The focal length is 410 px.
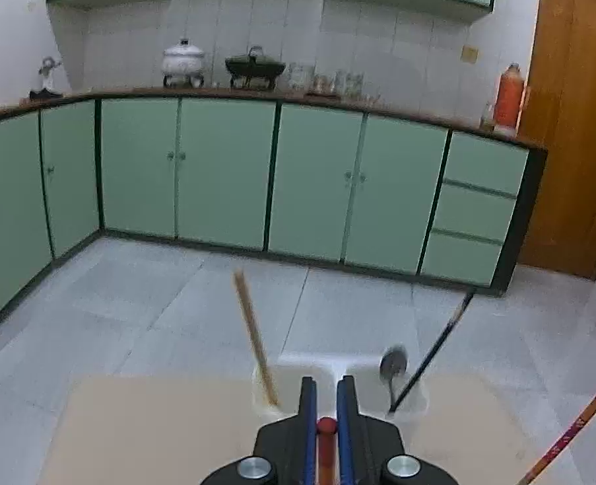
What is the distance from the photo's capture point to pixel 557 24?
1.703m

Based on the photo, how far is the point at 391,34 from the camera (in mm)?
1945

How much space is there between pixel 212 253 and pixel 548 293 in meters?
1.853

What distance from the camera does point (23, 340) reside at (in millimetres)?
1208

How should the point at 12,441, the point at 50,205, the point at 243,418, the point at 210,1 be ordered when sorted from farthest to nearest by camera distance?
the point at 210,1, the point at 50,205, the point at 12,441, the point at 243,418

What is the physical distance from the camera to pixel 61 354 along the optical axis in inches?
46.45

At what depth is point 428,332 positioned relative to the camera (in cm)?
152.8

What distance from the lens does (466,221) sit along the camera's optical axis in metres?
1.716

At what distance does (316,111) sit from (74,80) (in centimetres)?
170.1

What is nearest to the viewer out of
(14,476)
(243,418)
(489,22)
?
(243,418)

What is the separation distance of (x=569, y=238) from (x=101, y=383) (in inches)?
103.13

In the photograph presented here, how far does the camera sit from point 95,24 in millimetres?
2139

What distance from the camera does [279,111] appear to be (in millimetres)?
1684

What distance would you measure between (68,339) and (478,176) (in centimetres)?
177.1

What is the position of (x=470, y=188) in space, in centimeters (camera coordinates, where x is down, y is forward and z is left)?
(-25.0, 166.0, -75.6)

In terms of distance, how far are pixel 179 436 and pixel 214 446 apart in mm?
42

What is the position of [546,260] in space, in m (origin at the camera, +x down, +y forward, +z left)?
(0.084, 2.243, -1.591)

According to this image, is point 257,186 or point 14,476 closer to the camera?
point 14,476

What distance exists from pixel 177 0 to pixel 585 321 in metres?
2.924

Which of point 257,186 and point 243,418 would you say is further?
point 257,186

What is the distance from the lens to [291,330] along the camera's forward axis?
146.4 cm

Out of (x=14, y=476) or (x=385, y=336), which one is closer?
(x=14, y=476)

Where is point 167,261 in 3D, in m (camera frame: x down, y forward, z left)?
(0.085, 1.874, 0.625)
